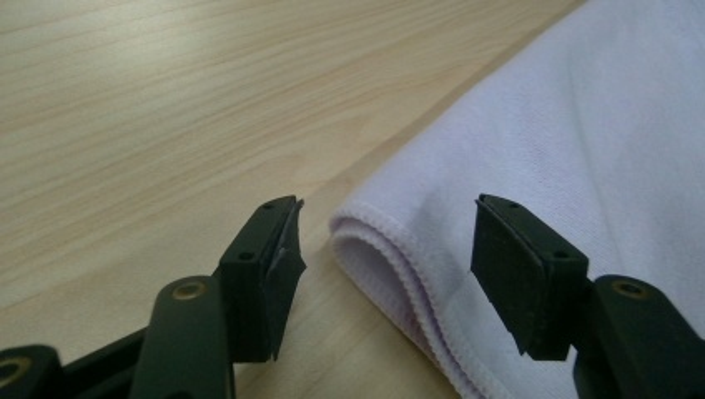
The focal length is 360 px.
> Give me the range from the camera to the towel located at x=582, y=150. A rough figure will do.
about 19 centimeters
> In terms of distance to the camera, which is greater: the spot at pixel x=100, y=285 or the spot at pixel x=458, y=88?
the spot at pixel x=458, y=88
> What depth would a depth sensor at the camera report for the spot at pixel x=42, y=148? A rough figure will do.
about 12 centimeters
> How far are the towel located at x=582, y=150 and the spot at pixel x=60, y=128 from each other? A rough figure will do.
about 23 centimeters
